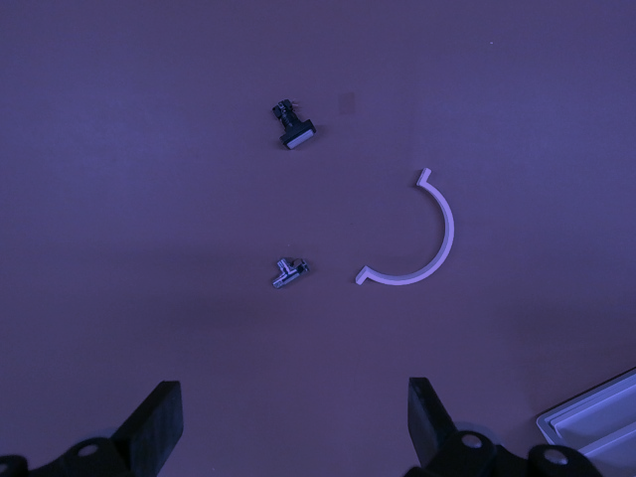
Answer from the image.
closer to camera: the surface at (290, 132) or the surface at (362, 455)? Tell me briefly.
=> The surface at (290, 132) is closer.
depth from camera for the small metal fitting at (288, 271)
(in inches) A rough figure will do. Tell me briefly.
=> 23 inches or so.
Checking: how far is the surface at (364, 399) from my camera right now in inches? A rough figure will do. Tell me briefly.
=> Its depth is about 24 inches.
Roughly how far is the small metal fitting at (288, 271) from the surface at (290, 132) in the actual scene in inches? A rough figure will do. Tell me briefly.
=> Close to 8 inches.
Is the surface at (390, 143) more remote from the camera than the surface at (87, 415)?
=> no
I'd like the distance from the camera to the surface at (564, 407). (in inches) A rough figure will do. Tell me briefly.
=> Its depth is about 23 inches.
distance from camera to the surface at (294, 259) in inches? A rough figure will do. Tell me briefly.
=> Roughly 23 inches.
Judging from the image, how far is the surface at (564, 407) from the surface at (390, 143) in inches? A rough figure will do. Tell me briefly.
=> It comes to 19 inches.
